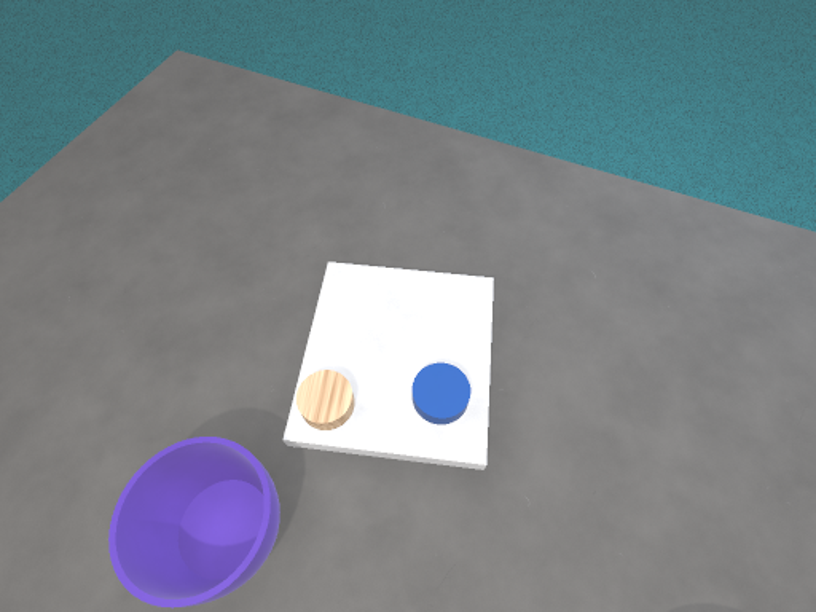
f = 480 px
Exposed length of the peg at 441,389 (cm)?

about 1.8 centimetres

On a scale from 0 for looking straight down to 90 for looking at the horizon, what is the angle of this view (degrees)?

about 31°

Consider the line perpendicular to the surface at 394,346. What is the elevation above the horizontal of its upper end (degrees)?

about 90°

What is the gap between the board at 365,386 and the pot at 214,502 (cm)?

about 3.0 centimetres

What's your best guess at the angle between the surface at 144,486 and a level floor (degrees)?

about 87°

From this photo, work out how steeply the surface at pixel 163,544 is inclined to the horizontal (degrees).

about 71°

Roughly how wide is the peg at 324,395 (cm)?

about 4.7 centimetres

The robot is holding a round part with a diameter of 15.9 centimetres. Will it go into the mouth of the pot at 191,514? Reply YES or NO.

NO

